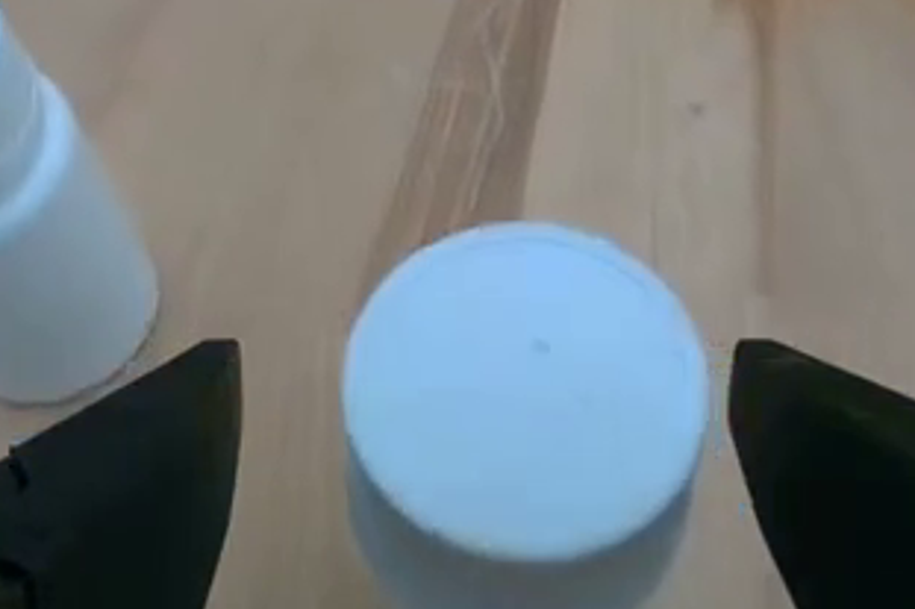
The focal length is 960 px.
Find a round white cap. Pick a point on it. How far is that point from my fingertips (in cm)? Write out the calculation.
Where the fingertips would meet: pixel (482, 376), depth ≈ 10.9 cm
Round white cap: pixel (525, 354), depth ≈ 9.4 cm
Forward = object depth - fingertip depth = 9.4 - 10.9 = -1.5 cm
Right of the fingertips ≈ 0.3 cm
Down from the fingertips ≈ -0.5 cm
Distance = sqrt(forward^2 + right^2 + down^2) = sqrt((-1.5)^2 + 0.3^2 + (-0.5)^2) = 1.6 cm
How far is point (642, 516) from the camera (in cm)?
8.4
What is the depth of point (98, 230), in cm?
15.7
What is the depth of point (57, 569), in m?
0.06
